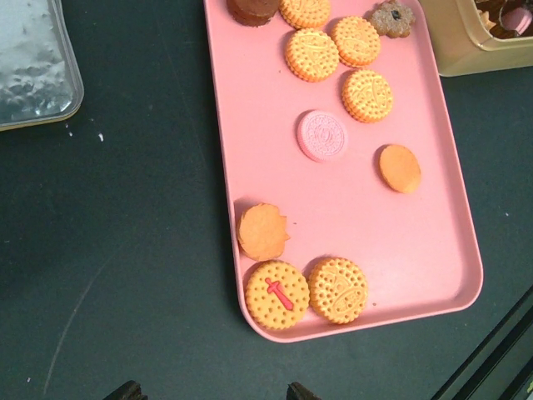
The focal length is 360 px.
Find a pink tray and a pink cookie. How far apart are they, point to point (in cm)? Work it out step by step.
Pink tray: at (404, 233), depth ~ 30.5 cm
Pink cookie: at (322, 137), depth ~ 29.6 cm
Gap in the image plane ~ 10.7 cm
Depth gap = 30.5 - 29.6 = 0.9 cm
Total distance = sqrt(gap in the image plane**2 + depth gap**2) = sqrt(10.7**2 + 0.9**2) = 10.7 cm
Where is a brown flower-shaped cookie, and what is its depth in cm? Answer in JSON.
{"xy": [391, 20], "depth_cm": 33.4}
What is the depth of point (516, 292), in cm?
32.7
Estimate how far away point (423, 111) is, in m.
0.335
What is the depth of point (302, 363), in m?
0.264
